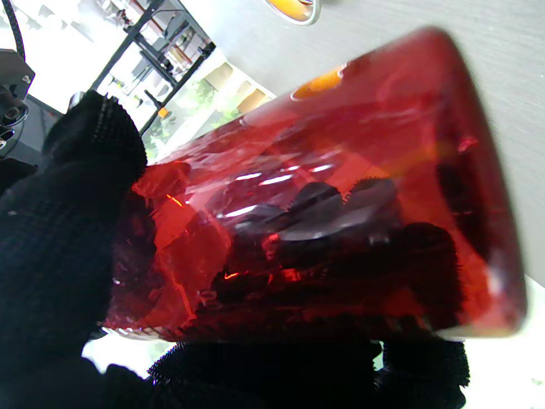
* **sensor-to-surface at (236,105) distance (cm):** 90
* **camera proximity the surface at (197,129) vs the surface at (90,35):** surface at (197,129)
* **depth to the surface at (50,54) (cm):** 255
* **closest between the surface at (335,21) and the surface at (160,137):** surface at (335,21)
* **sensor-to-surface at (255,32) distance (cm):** 48
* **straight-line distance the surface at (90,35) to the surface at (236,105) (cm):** 249
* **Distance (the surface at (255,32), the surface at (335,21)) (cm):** 24
